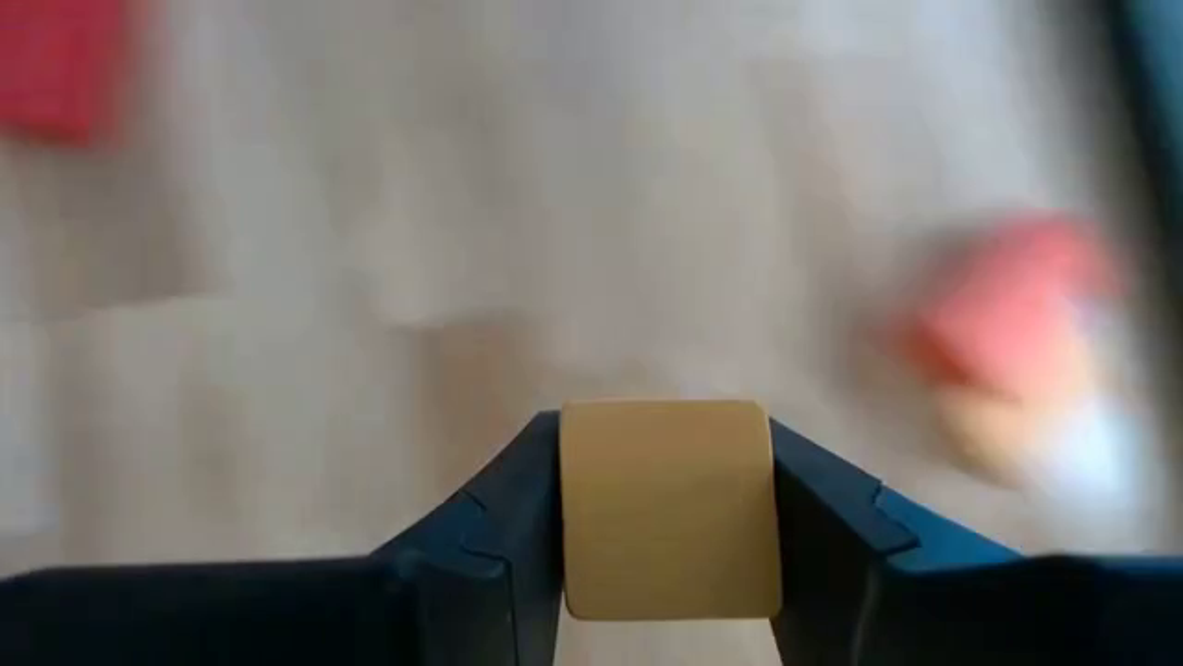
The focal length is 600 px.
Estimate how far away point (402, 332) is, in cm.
16.9
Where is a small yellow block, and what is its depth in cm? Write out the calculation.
Pixel: (671, 539)
Edges: (670, 402), (670, 618)
Size in the image = 618 - 402 = 216 px
True size ≈ 2.9 cm
Depth = focal length × true size / size in the image = 600 × 2.9 / 216 = 8.1 cm
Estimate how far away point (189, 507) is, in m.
0.152
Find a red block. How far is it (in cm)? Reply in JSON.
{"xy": [63, 36], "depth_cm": 15.1}
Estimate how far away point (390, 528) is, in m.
0.163
